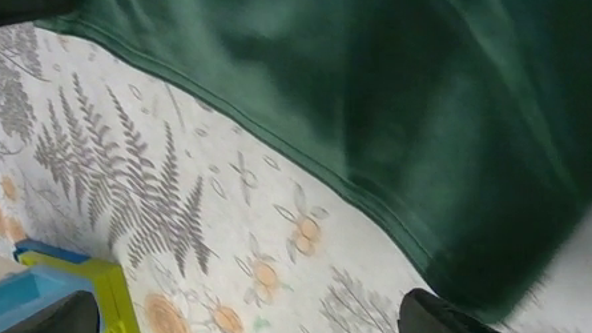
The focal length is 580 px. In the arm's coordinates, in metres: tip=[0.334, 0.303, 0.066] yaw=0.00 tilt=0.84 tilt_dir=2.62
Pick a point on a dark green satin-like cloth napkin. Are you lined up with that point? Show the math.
Dark green satin-like cloth napkin: pixel (451, 48)
Where the gripper would land if lowered straight down: (372, 224)
Error right in the picture ≈ 0.020 m
Error up in the picture ≈ 0.058 m
Picture right, in the arm's axes = (cos(yaw), sin(yaw)) = (cos(0.00), sin(0.00)) = (1.000, 0.000)
Picture up, in the arm's axes = (-sin(yaw), cos(yaw)) = (0.000, 1.000)
Move = error right * picture right + error up * picture up = 0.020 * (1.000, 0.000) + 0.058 * (0.000, 1.000) = (0.020, 0.058) m
Target = tip + move = (0.334, 0.303) + (0.020, 0.058) = (0.354, 0.361) m
Distance to move = sqrt(0.020^2 + 0.058^2) = 0.061 m
Lined up (within 0.02 m)? 0.061 >= 0.02, so no
